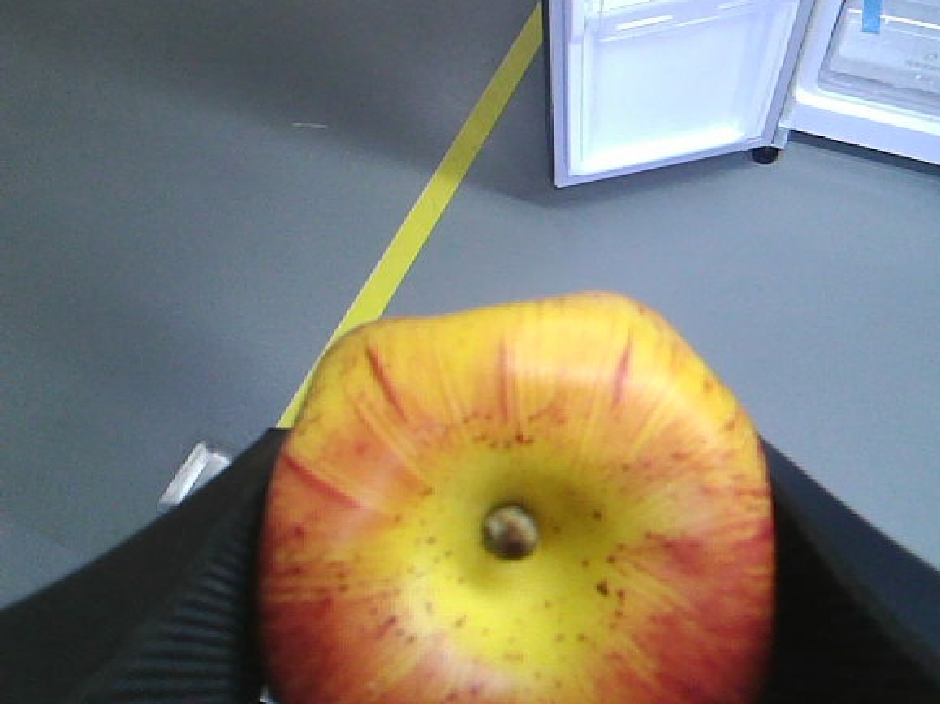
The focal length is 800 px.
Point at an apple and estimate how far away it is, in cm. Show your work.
Pixel: (517, 513)
Opposite edges: (268, 498), (770, 498)
Size in pixels = 770 - 268 = 502 px
Real size ≈ 6.1 cm
Distance from the camera = focal length * real size / size in pixels = 800 * 6.1 / 502 = 9.7 cm
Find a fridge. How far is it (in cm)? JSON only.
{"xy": [702, 39], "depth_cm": 114.9}
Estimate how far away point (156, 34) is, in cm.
174.1
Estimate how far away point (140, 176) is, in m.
1.516
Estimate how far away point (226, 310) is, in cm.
133.8
